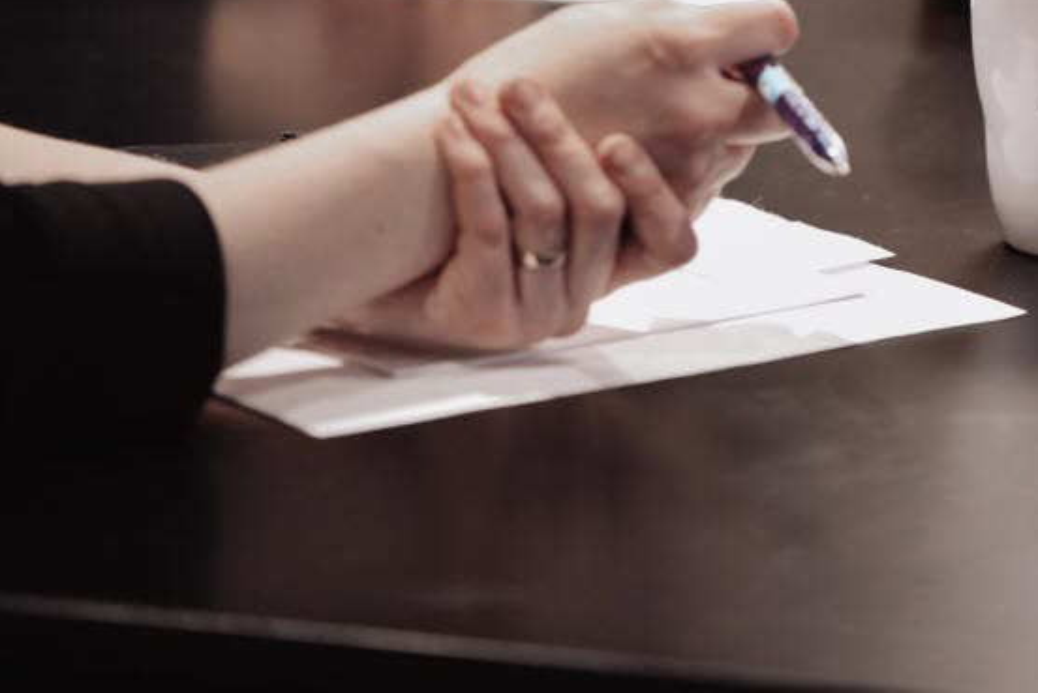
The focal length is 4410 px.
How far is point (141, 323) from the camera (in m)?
1.363
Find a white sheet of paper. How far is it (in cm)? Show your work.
Pixel: (595, 367)
Edges: (229, 397), (1008, 307)
Size in pixels = √((1008 - 229)² + (397 - 307)²) = 784 px
True size ≈ 25.5 cm
Depth = focal length × true size / size in pixels = 4410 × 25.5 / 784 = 143.4 cm
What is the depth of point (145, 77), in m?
1.733
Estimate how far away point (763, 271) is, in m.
1.520
